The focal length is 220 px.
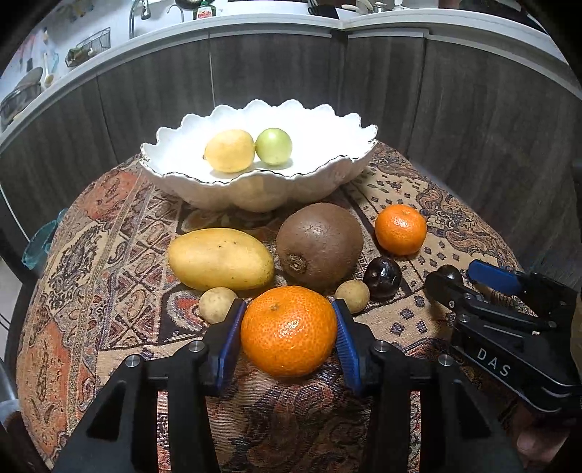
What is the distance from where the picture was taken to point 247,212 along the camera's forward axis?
21.7 centimetres

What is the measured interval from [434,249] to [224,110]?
365mm

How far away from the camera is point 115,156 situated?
578 mm

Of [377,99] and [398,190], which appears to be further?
[377,99]

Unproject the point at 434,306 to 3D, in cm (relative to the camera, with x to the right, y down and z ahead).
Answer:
(11.1, 4.5, 14.0)

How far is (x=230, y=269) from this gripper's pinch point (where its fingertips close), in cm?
4.3

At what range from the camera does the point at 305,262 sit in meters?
0.134

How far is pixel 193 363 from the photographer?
66 mm

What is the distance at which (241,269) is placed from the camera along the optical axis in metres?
0.139

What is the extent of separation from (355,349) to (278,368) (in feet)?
0.113

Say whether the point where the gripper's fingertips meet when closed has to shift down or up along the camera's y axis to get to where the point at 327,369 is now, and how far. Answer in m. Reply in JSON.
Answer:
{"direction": "down", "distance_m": 0.036}

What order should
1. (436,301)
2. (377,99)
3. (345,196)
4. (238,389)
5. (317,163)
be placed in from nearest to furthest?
(238,389) → (436,301) → (345,196) → (317,163) → (377,99)

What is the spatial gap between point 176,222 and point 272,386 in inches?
6.94

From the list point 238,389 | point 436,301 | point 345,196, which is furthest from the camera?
point 345,196

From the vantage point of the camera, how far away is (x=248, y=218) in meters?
0.210

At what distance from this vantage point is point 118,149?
567 mm

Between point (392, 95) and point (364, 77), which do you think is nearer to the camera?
point (392, 95)

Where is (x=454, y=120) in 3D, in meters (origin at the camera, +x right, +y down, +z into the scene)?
(0.317, -0.243, 0.287)

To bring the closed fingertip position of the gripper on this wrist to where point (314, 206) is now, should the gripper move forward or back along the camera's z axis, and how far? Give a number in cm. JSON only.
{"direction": "forward", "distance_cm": 1.9}

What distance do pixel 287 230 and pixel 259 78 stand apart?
2.238ft

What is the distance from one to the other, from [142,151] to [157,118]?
1.798ft

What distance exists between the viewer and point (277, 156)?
10.02 inches

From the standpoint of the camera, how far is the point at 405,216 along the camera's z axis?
16.2cm

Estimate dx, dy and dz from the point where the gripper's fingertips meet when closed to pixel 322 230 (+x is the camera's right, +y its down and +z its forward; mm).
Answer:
(21, -45, 4)

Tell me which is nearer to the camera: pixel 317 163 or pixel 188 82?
pixel 317 163

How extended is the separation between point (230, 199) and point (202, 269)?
59 mm

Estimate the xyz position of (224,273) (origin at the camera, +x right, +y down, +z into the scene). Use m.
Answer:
(-0.041, 0.016, 0.137)
